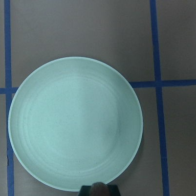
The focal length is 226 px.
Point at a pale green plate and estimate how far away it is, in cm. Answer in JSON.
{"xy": [75, 122], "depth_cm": 35.9}
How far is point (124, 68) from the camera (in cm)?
36.7
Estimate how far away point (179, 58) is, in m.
0.369
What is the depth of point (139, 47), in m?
0.369
